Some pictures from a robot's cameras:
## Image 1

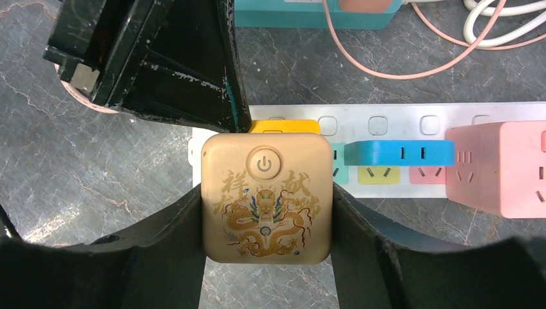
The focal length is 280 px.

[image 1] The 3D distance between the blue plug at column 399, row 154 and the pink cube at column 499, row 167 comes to 62 millimetres.
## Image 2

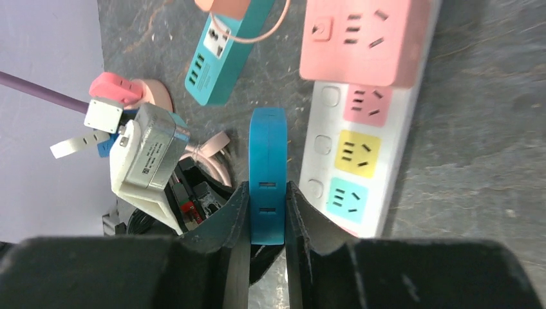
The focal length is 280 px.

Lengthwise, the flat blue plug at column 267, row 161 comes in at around 67 millimetres.
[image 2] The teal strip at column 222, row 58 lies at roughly 299 millimetres from the camera.
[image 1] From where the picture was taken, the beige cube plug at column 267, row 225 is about 116 millimetres away.
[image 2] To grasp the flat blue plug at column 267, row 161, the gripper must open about 17 millimetres.
